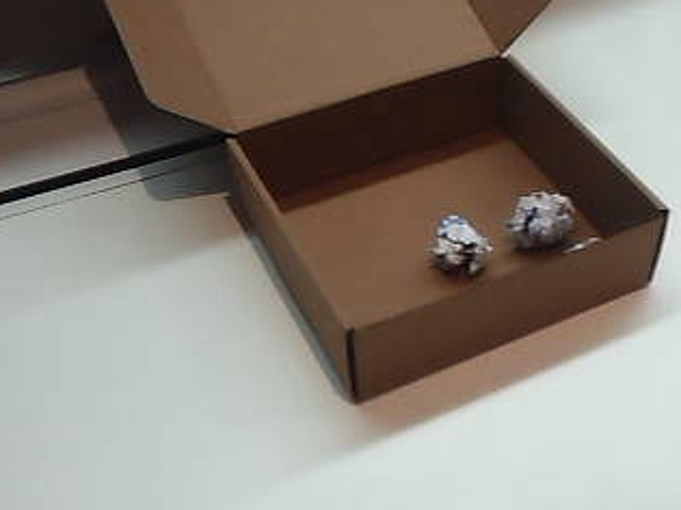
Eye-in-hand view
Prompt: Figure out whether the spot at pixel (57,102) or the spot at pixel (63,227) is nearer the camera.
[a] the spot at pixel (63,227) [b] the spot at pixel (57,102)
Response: a

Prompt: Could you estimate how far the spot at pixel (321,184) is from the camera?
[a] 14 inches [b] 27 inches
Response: b

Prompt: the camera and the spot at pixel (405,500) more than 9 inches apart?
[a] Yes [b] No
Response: a

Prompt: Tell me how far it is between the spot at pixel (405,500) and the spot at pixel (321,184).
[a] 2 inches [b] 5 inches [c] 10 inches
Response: c

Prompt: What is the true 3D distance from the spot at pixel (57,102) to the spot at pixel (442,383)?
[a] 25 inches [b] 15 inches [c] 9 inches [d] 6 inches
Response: b

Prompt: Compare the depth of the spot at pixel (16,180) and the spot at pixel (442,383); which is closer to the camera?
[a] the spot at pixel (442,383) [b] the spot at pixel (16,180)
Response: a

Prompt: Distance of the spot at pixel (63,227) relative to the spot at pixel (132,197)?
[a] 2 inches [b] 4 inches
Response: a

